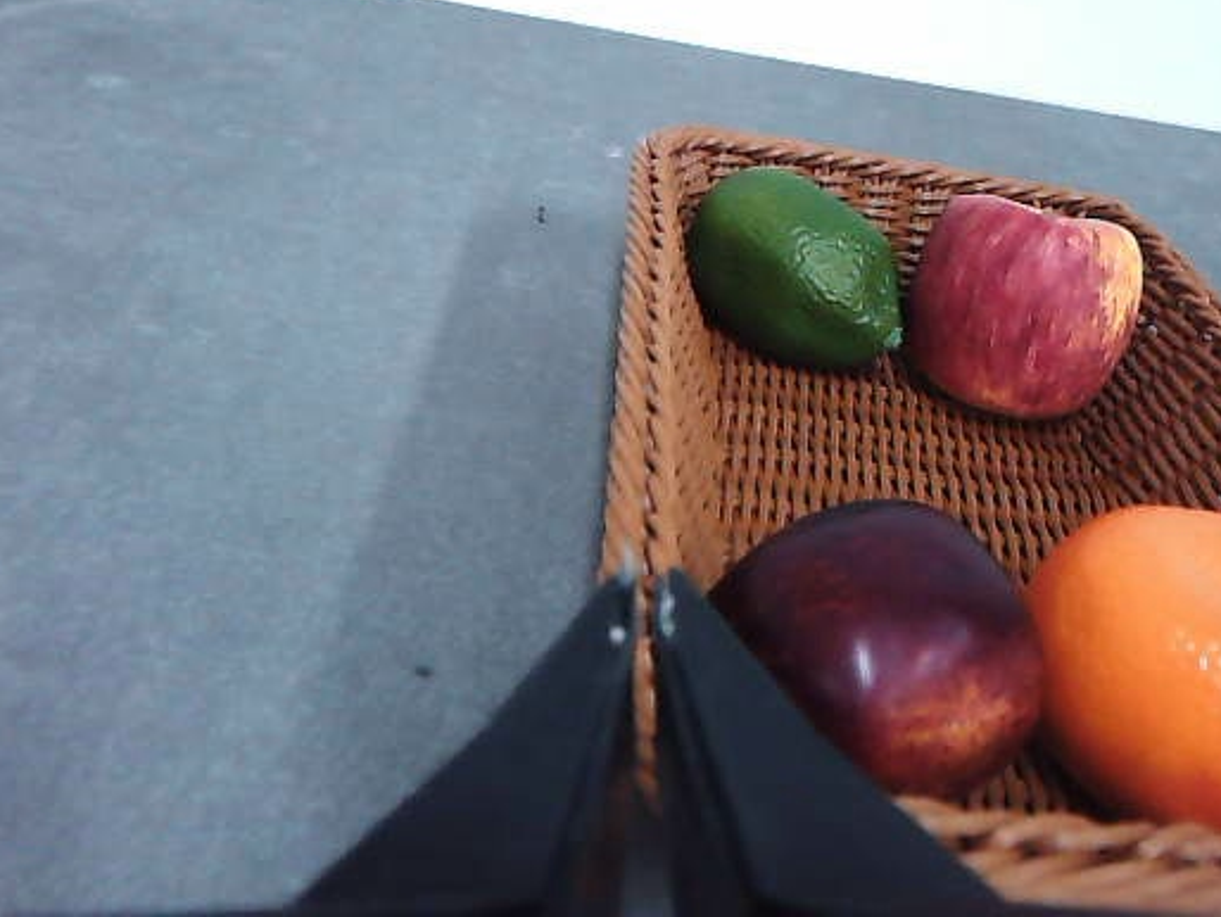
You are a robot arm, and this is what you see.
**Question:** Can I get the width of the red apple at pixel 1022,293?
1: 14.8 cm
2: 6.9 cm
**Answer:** 2: 6.9 cm

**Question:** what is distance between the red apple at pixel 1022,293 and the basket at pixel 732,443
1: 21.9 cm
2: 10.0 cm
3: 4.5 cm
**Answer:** 2: 10.0 cm

